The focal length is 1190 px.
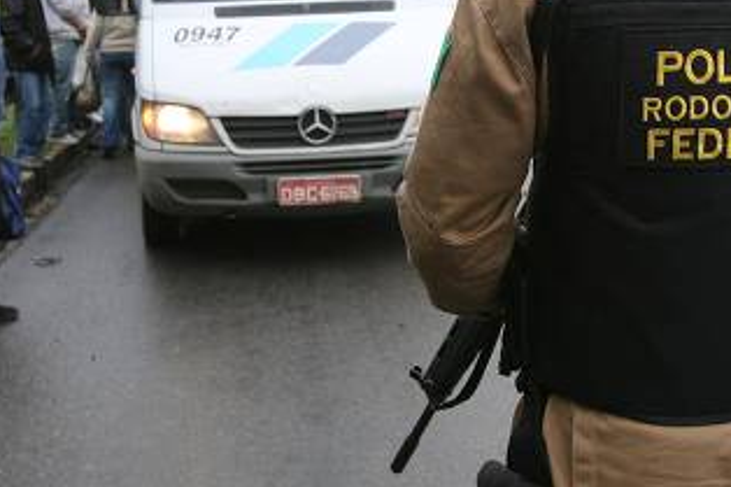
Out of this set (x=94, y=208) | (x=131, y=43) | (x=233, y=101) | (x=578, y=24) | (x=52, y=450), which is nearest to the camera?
(x=578, y=24)

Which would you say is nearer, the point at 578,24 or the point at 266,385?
the point at 578,24

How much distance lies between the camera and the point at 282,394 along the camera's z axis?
4617 mm

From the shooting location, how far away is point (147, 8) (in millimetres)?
7002

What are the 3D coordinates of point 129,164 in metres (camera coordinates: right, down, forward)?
(-2.04, -0.70, 10.35)

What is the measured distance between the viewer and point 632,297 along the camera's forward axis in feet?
5.45

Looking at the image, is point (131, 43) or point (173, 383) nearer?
point (173, 383)

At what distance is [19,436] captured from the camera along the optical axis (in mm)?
4319

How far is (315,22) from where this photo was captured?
6.51m

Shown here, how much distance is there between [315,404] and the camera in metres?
4.51

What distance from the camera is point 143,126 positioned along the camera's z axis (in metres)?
6.24

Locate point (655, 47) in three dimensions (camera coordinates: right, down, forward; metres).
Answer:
(0.39, -0.27, 1.58)

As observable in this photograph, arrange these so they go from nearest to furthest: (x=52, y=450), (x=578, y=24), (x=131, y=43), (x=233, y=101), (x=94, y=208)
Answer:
(x=578, y=24), (x=52, y=450), (x=233, y=101), (x=94, y=208), (x=131, y=43)

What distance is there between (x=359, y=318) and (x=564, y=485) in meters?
3.82

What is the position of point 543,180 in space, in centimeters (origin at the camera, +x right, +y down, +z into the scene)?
(26, -9, 174)

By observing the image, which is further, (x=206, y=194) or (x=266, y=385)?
(x=206, y=194)

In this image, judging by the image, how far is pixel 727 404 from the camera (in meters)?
1.69

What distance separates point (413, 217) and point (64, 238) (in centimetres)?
598

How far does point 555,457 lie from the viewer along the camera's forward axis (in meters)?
1.75

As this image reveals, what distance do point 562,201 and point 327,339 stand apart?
3609mm

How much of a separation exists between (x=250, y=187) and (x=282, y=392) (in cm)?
168

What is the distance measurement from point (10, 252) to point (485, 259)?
5.78 m

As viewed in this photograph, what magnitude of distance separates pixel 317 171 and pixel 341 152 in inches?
6.2
